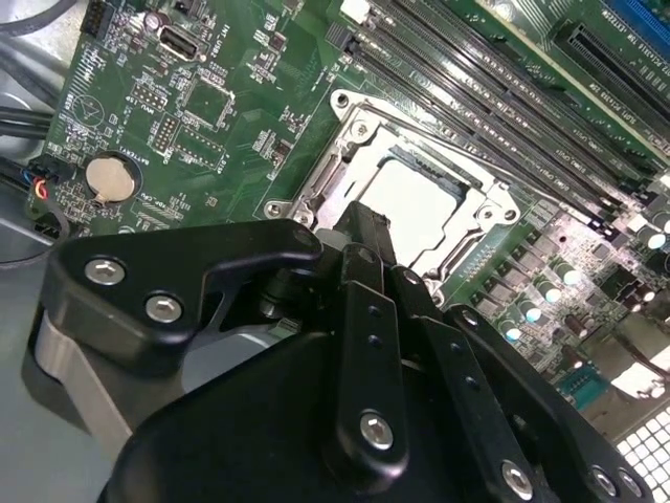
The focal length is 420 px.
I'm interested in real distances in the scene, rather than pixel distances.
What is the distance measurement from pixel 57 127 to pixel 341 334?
0.534ft

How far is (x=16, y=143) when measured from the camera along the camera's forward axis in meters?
0.189

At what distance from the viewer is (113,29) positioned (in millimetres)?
156

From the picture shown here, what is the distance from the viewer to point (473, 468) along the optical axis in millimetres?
66

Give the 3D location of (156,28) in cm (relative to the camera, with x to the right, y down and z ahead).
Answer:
(-6.3, -7.9, 14.6)

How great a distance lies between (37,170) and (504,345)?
182 millimetres

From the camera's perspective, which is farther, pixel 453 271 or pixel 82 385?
pixel 453 271

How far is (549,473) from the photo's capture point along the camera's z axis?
8.4cm

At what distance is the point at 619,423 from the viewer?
22.0 centimetres

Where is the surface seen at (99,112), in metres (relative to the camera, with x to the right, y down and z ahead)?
(-0.097, -0.057, 0.170)

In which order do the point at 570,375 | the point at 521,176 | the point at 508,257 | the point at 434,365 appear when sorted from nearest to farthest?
the point at 434,365 < the point at 521,176 < the point at 508,257 < the point at 570,375

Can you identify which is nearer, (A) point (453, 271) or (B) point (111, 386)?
(B) point (111, 386)

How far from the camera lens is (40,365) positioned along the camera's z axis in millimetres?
75

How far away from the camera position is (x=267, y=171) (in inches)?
7.21

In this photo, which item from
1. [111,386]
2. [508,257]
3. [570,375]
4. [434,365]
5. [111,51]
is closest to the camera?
[111,386]

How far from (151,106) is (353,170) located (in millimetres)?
87

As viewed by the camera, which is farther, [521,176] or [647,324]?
[647,324]

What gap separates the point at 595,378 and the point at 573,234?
9.5cm

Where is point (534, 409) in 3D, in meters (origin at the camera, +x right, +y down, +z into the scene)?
(0.046, 0.036, 0.094)

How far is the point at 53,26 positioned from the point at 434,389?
0.652 feet

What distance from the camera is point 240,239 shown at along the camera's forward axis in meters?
0.098

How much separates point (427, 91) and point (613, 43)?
7.6 cm

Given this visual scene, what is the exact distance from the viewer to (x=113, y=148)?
0.579 ft
